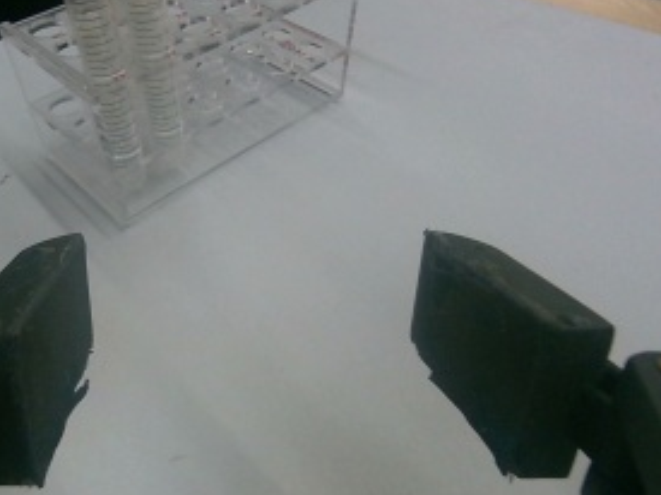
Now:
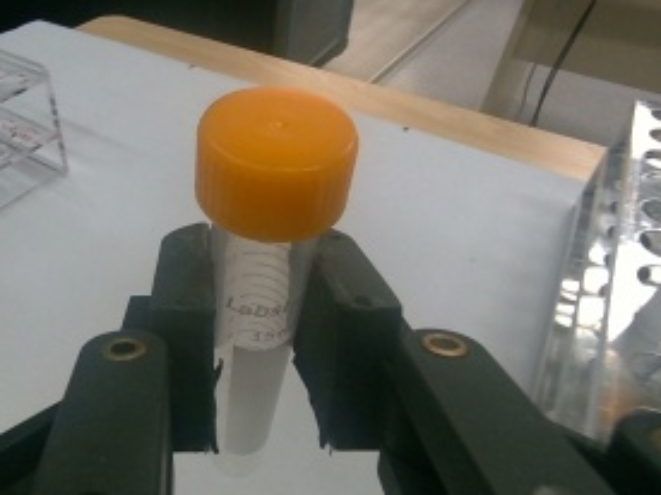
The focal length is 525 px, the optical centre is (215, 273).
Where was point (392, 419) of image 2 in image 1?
on the gripper
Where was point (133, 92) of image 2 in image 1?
[405, 11]
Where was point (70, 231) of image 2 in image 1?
[354, 168]
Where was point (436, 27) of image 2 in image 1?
out of view
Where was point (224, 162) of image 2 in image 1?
moved
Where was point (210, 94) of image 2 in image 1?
[505, 18]
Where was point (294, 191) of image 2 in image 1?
moved
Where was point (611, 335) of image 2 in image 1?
out of view
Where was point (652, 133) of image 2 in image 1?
out of view
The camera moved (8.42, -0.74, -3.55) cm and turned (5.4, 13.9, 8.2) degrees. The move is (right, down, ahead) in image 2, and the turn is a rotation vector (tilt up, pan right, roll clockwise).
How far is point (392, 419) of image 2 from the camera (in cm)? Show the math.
Match in image 1: it moves with the camera, so can't triangulate
Depth ~ 7.4 cm
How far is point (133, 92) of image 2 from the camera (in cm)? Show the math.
Match in image 1: (405, 11)
Lens distortion: small
With the camera's turn undone = (405, 11) rotated by (-5.4, -13.9, -8.2) degrees = (234, 67)
Shift in x = 234 - 133 = 101 px
Pixels from centre = 234 - 215 = 19 px
Depth = (focal length * move right - pixels from centre * move ahead) / shift = (525 * 8.42 - 19 * (-3.55)) / 101 = (4420.5 - (-67.45)) / 101 = 4487.95 / 101 = 44.4 cm
